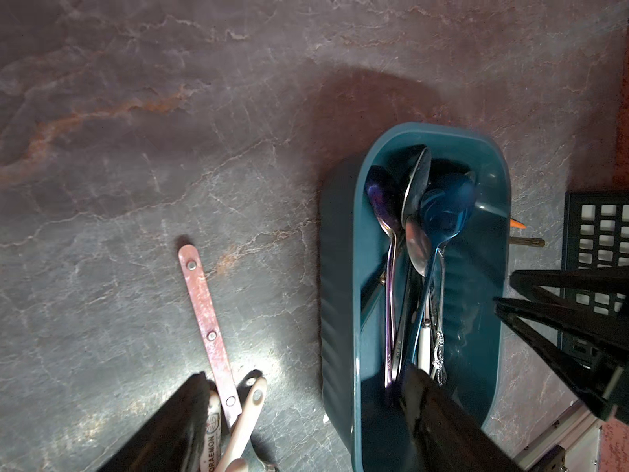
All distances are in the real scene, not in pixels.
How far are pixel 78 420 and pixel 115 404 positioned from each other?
19 mm

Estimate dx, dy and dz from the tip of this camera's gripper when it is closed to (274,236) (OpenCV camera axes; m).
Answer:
(-0.028, -0.049, 0.103)

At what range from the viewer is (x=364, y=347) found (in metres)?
0.247

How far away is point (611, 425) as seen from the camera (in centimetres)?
59.7

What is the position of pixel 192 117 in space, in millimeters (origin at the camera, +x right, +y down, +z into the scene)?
(-77, -70, 165)

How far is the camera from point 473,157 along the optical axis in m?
0.221

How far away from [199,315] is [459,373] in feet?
0.833

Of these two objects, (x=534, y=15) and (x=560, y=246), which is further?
(x=560, y=246)

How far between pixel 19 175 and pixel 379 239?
9.43 inches

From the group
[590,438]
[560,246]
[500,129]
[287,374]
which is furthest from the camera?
[590,438]

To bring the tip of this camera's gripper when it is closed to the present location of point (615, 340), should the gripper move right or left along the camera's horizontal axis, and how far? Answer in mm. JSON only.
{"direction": "right", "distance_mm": 162}

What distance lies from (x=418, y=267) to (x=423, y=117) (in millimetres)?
139

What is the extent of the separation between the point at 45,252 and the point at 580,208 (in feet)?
2.021

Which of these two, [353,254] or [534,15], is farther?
[534,15]

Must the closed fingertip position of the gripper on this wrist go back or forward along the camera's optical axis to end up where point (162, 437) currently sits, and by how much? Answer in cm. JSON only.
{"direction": "back", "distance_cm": 2.9}

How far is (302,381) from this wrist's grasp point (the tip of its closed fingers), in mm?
141

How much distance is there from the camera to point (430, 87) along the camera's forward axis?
263 millimetres

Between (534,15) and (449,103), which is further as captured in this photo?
(534,15)

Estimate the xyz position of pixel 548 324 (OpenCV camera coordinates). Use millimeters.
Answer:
(150, 53, 175)

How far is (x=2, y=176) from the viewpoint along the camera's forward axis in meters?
0.127

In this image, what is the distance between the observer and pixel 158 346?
0.548ft

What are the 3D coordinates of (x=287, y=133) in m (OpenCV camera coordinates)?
(-0.020, -0.071, 0.196)

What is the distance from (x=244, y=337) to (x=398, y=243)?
145 millimetres

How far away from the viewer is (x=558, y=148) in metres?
0.402

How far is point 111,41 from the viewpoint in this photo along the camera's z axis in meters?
0.142

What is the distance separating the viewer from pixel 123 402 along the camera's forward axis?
6.31 inches

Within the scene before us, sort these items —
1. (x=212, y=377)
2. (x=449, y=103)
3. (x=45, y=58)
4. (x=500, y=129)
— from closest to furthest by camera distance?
(x=45, y=58)
(x=212, y=377)
(x=449, y=103)
(x=500, y=129)
